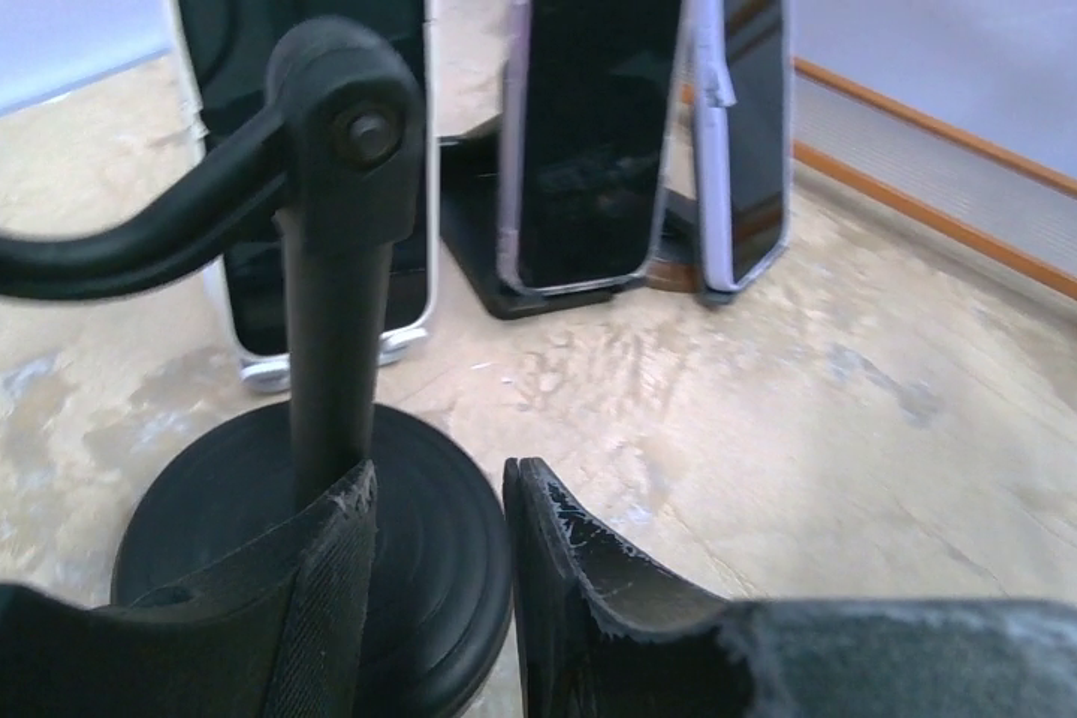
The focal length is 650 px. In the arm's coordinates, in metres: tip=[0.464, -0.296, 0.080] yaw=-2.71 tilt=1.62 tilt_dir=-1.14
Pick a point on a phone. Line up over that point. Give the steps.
Phone: pixel (596, 48)
Spot straight below the gripper: (436, 561)
Gap right in the image ≈ 0.041 m
Gap up in the image ≈ 0.157 m
Image right, in the arm's axes = (cos(yaw), sin(yaw)) = (cos(-2.71), sin(-2.71)) = (-0.908, -0.418)
Image up, in the arm's axes = (-sin(yaw), cos(yaw)) = (0.418, -0.908)
Move = gap right · image right + gap up · image up = 0.041 · (-0.908, -0.418) + 0.157 · (0.418, -0.908) = (0.028, -0.160) m
New position = tip + move = (0.464, -0.296) + (0.028, -0.160) = (0.492, -0.456) m
Distance to move = √(0.028² + (-0.160)²) = 0.162 m
Lined up before the move (within 0.02 m)? 0.162 ≥ 0.02, so no
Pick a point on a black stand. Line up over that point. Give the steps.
Black stand: pixel (467, 153)
Spot straight below the gripper: (436, 561)
Gap right in the image ≈ 0.003 m
Gap up in the image ≈ 0.213 m
Image right, in the arm's axes = (cos(yaw), sin(yaw)) = (cos(-2.71), sin(-2.71)) = (-0.908, -0.418)
Image up, in the arm's axes = (-sin(yaw), cos(yaw)) = (0.418, -0.908)
Move = gap right · image right + gap up · image up = 0.003 · (-0.908, -0.418) + 0.213 · (0.418, -0.908) = (0.086, -0.195) m
New position = tip + move = (0.464, -0.296) + (0.086, -0.195) = (0.550, -0.491) m
Distance to move = √(0.086² + (-0.195)²) = 0.213 m
Lined up before the move (within 0.02 m)? 0.213 ≥ 0.02, so no
